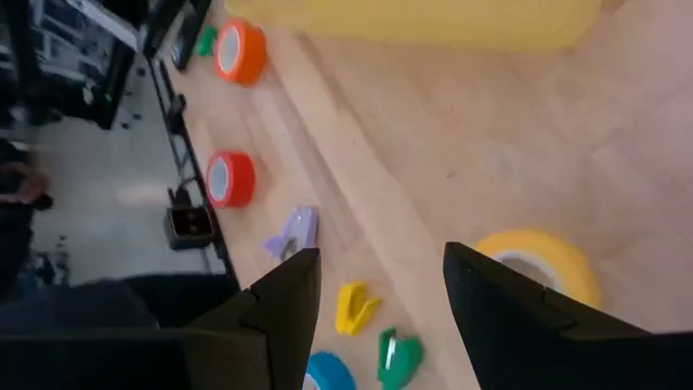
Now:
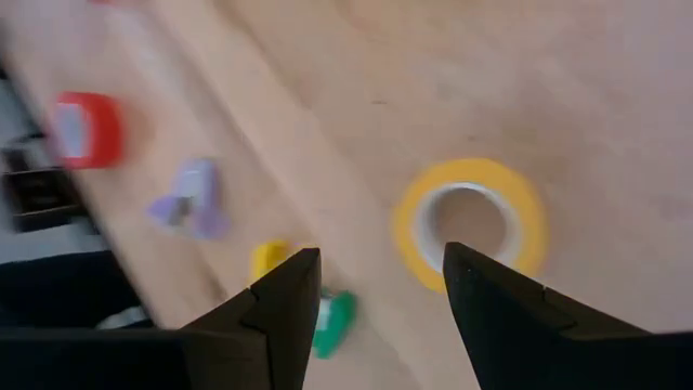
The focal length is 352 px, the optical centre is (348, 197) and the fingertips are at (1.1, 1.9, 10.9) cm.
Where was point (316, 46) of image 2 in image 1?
[404, 126]
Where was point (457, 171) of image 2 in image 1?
[512, 240]
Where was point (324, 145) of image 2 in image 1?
[404, 206]
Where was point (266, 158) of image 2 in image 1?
[357, 211]
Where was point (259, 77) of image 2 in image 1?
[357, 147]
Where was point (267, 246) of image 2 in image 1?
[351, 286]
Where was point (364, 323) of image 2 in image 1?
[429, 368]
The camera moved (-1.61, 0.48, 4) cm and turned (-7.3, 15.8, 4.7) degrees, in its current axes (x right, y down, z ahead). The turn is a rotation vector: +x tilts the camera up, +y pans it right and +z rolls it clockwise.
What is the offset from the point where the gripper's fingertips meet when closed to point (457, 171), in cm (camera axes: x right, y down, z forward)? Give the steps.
Match in image 1: (512, 240)
Lens distortion: small
With the camera's turn undone = (512, 240) rotated by (7.3, -15.8, -4.7) degrees = (405, 184)
Disparity in x = 405 - 457 = -52 px
Pixels from centre = 405 - 348 = 57 px
Depth = (focal length * move right - pixels from centre * move ahead) / disparity = (352 * (-1.61) - 57 * 4) / (-52) = (-566.72 - 228) / (-52) = -794.72 / (-52) = 15.3 cm
Right of the camera = (x - centre x) * depth / focal length = (457 - 348) * 15.3 / 352 = 4.7 cm
Down from the camera = (y - centre y) * depth / focal length = (171 - 197) * 15.3 / 352 = -1.1 cm
Offset = (right, down, depth) - fingertips = (4.7, -1.1, 15.3) - (1.1, 1.9, 10.9) = (3.6, -3.0, 4.4) cm
Between the fingers? no
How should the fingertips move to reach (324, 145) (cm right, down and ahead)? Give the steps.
Match in image 1: (404, 206)
Lens distortion: small
With the camera's turn undone = (404, 206) rotated by (7.3, -15.8, -4.7) degrees = (305, 160)
Disparity in x = 305 - 324 = -19 px
Pixels from centre = 305 - 348 = -43 px
Depth = (focal length * move right - pixels from centre * move ahead) / disparity = (352 * (-1.61) - (-43) * 4) / (-19) = (-566.72 - (-172)) / (-19) = -394.72 / (-19) = 20.8 cm
Right of the camera = (x - centre x) * depth / focal length = (324 - 348) * 20.8 / 352 = -1.4 cm
Down from the camera = (y - centre y) * depth / focal length = (145 - 197) * 20.8 / 352 = -3.1 cm
Offset = (right, down, depth) - fingertips = (-1.4, -3.1, 20.8) - (1.1, 1.9, 10.9) = (-2.5, -5.0, 9.9) cm
Between the fingers? no
